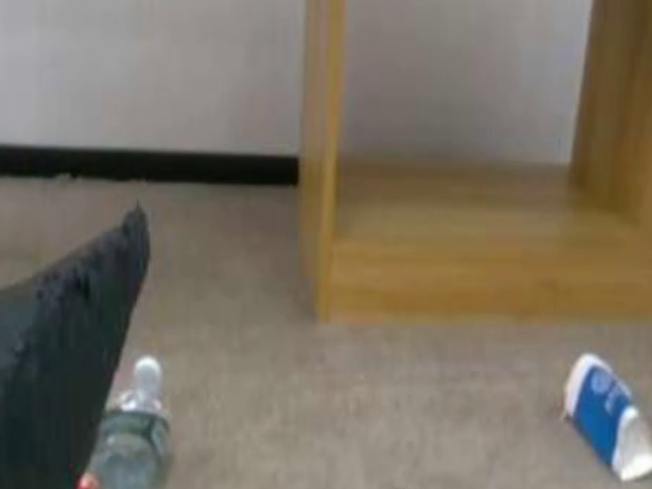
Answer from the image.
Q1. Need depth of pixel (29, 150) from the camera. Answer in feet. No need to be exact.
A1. 4 ft

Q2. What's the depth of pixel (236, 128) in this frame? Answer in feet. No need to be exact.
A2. 5 ft

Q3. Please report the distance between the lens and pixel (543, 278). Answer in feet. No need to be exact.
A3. 3 ft

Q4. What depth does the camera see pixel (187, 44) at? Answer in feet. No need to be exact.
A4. 4 ft

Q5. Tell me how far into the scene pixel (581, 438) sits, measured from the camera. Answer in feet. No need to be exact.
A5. 3 ft

